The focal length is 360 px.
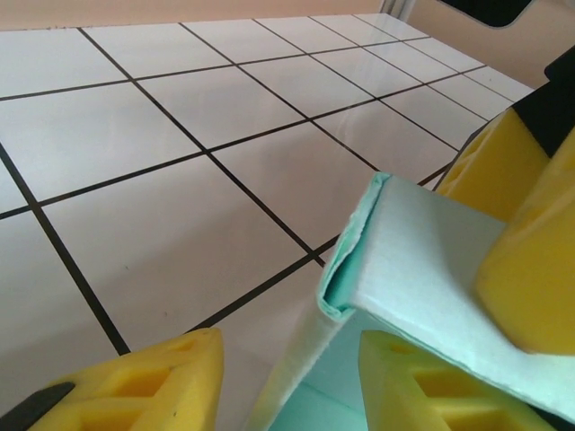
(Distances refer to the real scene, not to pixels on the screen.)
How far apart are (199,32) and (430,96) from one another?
25.6 cm

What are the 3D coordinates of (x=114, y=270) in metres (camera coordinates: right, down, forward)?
(-0.077, 0.024, 0.159)

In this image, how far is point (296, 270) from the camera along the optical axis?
182mm

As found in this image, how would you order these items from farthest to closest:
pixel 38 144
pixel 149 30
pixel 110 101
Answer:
1. pixel 149 30
2. pixel 110 101
3. pixel 38 144

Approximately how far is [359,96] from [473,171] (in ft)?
0.865

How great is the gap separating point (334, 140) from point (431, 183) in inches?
3.16

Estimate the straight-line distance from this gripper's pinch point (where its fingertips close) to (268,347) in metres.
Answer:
0.061

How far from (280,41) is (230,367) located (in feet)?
1.196

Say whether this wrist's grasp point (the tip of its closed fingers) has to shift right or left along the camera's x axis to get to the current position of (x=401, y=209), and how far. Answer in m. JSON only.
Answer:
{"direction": "right", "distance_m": 0.022}

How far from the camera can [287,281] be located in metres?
0.176

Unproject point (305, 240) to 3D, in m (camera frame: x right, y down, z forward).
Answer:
(0.011, 0.013, 0.198)

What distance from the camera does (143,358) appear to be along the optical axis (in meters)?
0.074

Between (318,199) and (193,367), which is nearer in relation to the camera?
(193,367)

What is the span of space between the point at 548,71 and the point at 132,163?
0.199 m

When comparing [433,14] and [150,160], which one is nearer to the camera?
[150,160]

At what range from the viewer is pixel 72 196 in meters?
0.182

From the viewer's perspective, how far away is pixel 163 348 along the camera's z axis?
0.258 feet

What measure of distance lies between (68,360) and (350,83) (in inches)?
13.08

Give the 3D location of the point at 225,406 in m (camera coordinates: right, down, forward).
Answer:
(-0.023, 0.070, 0.131)

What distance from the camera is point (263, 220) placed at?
0.660 feet

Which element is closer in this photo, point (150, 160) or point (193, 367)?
point (193, 367)

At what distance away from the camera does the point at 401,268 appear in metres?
0.062

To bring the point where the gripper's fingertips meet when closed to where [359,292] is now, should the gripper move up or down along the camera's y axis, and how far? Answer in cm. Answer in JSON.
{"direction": "up", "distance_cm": 2.2}

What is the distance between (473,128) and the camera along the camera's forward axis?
353mm

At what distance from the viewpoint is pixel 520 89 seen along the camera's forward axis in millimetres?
483

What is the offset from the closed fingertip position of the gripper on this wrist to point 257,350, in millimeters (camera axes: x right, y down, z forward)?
(-13, 21, 54)

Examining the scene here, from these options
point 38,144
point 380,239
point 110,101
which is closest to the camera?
point 380,239
